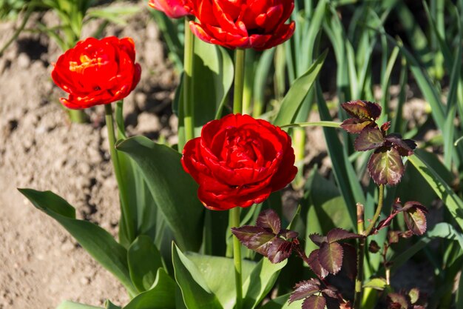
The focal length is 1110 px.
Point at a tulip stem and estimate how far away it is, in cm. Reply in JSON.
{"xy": [117, 173], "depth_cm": 91.2}
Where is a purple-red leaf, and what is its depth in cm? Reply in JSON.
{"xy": [362, 110], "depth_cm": 79.0}
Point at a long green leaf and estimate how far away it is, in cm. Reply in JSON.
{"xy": [340, 163], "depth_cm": 95.1}
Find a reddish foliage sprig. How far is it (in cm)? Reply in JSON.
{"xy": [377, 141], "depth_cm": 77.0}
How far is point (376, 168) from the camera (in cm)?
78.1
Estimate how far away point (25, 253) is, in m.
1.088
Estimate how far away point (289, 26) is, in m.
0.805
